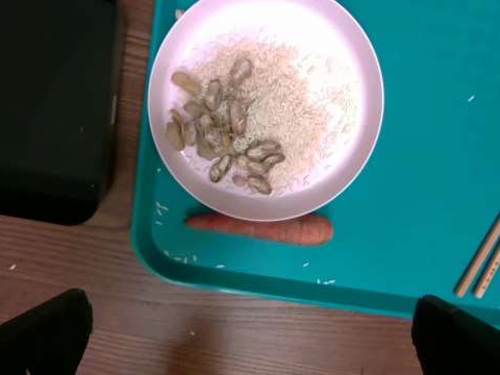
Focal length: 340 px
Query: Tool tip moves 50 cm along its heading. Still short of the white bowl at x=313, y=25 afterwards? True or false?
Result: false
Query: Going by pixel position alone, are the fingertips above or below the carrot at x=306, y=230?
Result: below
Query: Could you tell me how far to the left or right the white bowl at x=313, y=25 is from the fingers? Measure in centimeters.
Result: 4.8 cm right
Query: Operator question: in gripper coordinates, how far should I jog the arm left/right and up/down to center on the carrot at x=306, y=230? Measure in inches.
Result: 1.8 in right, then 3.4 in down
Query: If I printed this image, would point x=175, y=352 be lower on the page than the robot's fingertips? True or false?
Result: true
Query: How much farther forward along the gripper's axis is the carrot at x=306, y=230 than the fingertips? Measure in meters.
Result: 0.173 m
